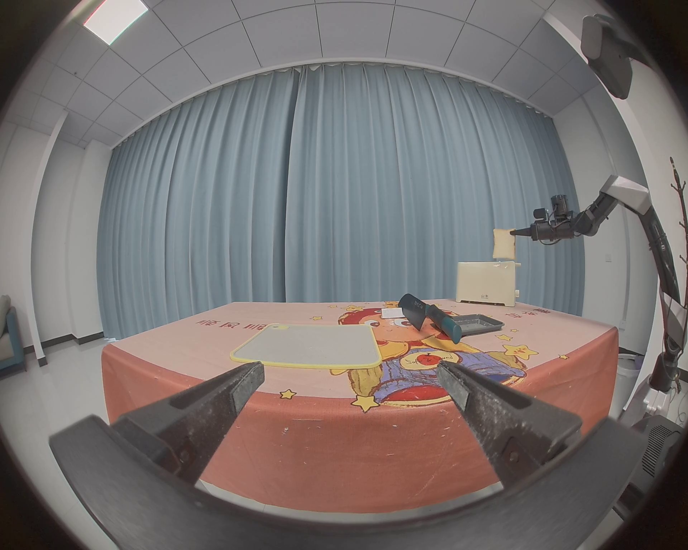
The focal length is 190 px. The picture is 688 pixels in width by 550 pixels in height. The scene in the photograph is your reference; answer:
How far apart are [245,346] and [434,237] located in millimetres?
1258

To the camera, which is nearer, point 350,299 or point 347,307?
point 347,307

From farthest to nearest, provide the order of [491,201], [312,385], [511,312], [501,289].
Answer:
[491,201]
[501,289]
[511,312]
[312,385]

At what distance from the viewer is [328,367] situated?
9.76 inches

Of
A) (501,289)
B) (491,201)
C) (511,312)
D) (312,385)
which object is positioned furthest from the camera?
(491,201)

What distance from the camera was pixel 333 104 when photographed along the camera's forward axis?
117.9 centimetres

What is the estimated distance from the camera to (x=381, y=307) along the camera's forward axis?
2.093 feet

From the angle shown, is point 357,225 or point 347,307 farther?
point 357,225

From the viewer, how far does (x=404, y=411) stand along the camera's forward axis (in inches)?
6.21

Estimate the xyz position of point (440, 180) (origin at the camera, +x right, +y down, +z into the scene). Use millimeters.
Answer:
(711, -685, 1176)

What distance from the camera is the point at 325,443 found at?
15.4 cm

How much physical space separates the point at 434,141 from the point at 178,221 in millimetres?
2228

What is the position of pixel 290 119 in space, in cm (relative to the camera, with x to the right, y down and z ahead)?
(-42.9, -125.9, 120.0)

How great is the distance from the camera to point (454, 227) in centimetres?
118.9

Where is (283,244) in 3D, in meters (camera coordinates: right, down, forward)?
(-0.408, -0.200, 1.221)

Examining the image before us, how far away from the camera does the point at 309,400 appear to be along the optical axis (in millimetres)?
177

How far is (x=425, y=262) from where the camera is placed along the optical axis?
1211 mm

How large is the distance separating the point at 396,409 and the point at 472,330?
0.899ft

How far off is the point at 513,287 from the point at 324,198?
1158 mm

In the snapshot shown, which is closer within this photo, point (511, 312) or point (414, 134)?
point (511, 312)

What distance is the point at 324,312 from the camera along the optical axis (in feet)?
1.928

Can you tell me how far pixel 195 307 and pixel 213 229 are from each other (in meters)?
0.662

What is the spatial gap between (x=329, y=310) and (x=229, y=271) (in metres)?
1.025
